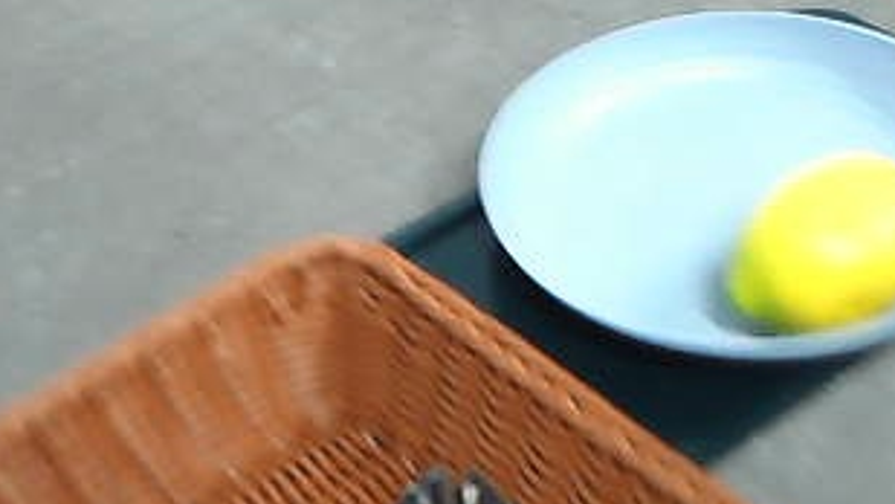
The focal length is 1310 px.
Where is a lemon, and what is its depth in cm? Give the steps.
Location: (850, 236)
Edges: (791, 173), (876, 315)
Size in pixels = sqrt((876 - 791)**2 + (315 - 173)**2) = 165 px
True size ~ 5.7 cm
Depth = focal length * true size / size in pixels = 1310 * 5.7 / 165 = 45.3 cm
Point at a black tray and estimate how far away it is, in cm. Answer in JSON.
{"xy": [702, 404], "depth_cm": 45.8}
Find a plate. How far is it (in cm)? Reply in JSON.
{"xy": [632, 157], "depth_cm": 55.5}
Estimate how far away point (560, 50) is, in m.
0.63
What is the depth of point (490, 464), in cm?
41.2
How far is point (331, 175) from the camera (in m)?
0.58
